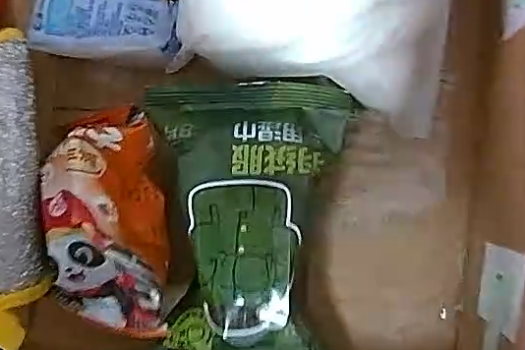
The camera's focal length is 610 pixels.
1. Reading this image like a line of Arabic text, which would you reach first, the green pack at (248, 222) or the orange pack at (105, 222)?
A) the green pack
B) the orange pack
A
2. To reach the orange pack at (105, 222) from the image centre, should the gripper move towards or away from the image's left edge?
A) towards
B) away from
A
